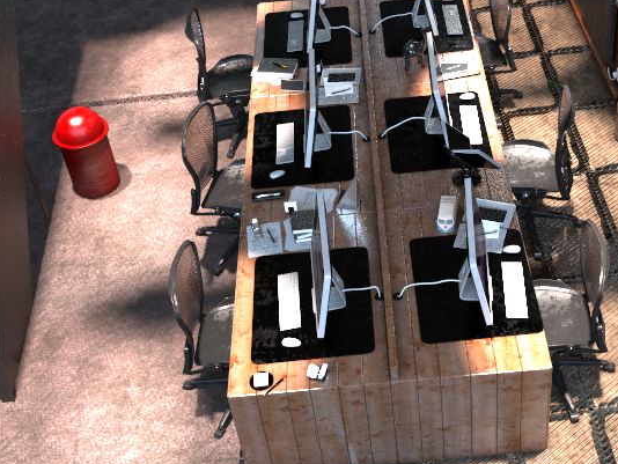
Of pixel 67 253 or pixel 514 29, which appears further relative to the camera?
pixel 514 29

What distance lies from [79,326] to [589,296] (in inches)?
134

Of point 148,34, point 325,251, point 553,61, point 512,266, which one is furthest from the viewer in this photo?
point 148,34

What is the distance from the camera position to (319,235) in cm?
563

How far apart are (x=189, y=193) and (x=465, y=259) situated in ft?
9.41

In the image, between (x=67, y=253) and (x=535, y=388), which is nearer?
(x=535, y=388)

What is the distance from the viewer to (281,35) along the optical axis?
817cm

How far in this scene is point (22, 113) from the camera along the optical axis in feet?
29.7

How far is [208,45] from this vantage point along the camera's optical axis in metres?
9.55

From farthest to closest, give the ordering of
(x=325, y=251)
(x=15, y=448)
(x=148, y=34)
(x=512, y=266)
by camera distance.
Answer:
(x=148, y=34) > (x=15, y=448) > (x=512, y=266) > (x=325, y=251)

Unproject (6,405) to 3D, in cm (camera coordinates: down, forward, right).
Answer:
(108, 668, -188)

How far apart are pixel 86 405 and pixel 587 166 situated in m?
4.01

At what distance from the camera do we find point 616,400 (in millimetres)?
6123

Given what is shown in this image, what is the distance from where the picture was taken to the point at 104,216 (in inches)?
312

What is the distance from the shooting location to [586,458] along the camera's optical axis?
231 inches

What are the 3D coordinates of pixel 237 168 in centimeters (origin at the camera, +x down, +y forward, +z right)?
(-46, 740, -50)

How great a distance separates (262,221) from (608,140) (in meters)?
3.04

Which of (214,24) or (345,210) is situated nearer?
(345,210)

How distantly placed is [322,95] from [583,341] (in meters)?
2.75

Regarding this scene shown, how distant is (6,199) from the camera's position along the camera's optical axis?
275 inches

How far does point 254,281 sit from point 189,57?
12.6 feet

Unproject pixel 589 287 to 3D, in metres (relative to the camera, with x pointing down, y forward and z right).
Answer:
(0.33, 6.00, 1.67)

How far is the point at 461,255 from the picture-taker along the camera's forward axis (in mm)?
6126
